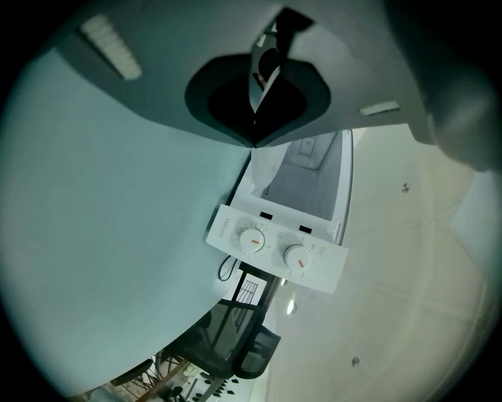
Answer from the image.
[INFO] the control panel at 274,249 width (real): 8.5 cm
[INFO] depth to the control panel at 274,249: 19.6 cm
